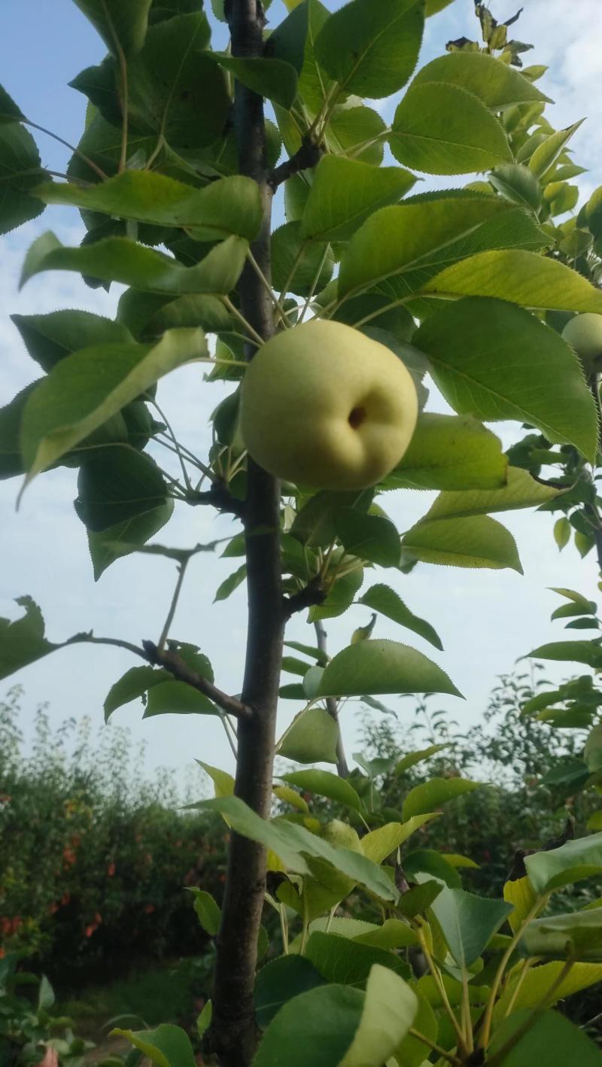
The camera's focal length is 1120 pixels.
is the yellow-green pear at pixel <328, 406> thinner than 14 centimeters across yes
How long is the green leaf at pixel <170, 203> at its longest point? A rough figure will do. 10 centimeters
